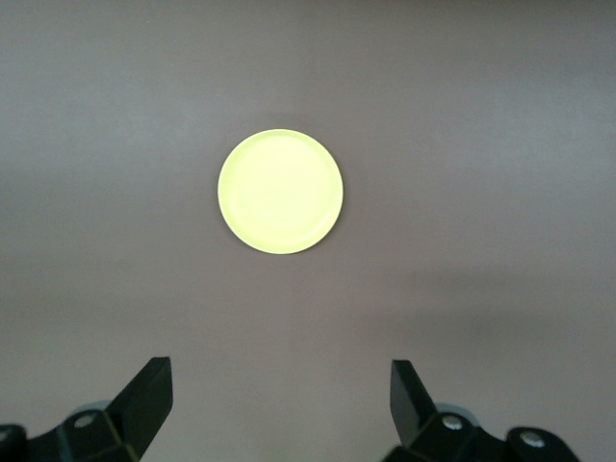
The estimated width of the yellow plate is 0.186 m.
